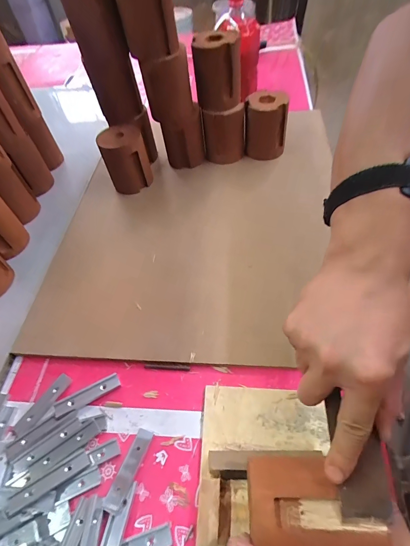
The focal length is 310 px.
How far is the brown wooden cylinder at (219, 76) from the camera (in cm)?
55.6
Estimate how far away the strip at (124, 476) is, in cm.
33.7
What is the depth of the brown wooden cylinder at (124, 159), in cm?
58.9
